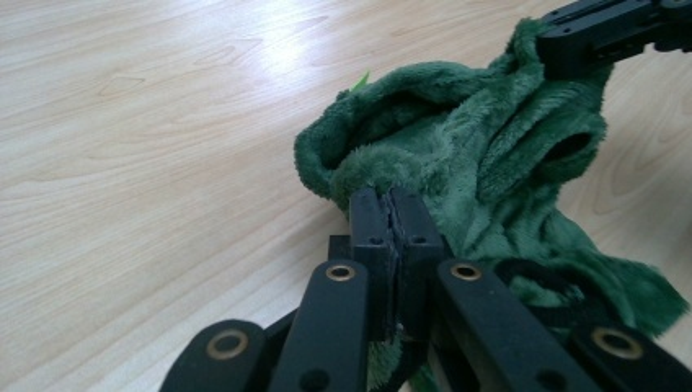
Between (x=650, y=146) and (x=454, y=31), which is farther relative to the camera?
(x=454, y=31)

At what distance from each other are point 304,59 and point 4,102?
206 millimetres

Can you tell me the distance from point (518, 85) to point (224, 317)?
171 millimetres

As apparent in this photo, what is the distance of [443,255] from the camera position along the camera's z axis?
7.7cm

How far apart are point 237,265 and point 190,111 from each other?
12.2 centimetres

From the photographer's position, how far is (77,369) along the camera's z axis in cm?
15.7

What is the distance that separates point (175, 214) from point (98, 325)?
2.58 inches

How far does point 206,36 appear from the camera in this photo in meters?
0.293

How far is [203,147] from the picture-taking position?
0.759ft

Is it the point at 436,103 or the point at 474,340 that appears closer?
the point at 474,340

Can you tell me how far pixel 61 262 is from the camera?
7.12 inches

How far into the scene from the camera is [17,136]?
21.8 centimetres

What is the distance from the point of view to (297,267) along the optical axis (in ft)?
0.642

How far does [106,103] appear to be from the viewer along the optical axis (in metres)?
0.241

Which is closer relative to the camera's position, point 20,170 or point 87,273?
point 87,273

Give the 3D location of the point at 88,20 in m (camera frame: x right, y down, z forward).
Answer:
(-0.209, -0.143, 0.285)

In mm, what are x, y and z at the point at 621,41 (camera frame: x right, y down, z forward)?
(111, -63, 142)
